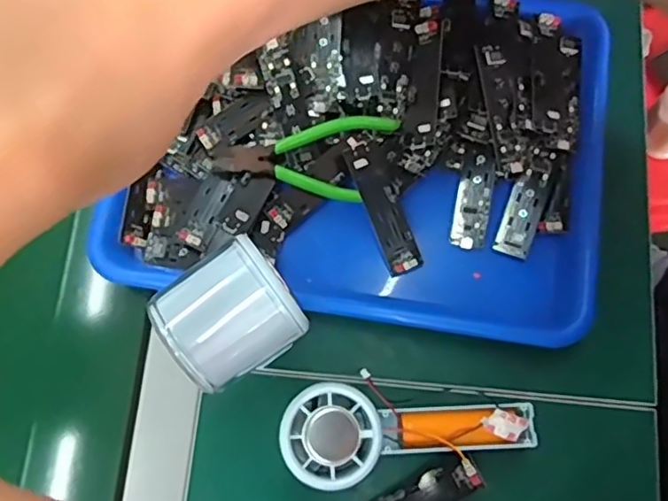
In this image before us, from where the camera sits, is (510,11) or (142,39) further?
(510,11)

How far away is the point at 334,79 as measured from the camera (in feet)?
1.421

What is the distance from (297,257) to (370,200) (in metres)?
0.064

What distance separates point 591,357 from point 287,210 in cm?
22.8

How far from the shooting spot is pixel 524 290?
0.407 meters

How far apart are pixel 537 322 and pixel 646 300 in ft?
0.274

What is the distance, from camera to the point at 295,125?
1.409ft

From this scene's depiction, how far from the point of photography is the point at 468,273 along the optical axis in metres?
0.418

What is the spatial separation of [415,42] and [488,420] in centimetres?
26.1

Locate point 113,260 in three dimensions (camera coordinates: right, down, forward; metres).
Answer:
(-0.149, 0.007, 0.416)

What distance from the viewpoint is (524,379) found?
41.1cm

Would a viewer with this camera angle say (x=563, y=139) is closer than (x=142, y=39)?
No

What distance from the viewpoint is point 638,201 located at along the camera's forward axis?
0.432 meters

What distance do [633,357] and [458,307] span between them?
11.9 centimetres

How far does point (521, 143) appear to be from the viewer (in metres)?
0.425

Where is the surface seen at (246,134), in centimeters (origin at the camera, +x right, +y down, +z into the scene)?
(-6.2, -8.2, 43.6)

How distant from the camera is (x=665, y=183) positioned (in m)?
0.758

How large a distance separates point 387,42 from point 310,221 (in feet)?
0.459

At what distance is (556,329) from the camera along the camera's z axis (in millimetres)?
383

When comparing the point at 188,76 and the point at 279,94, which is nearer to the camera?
the point at 188,76

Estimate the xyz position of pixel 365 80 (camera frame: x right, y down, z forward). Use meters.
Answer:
(0.022, -0.119, 0.430)
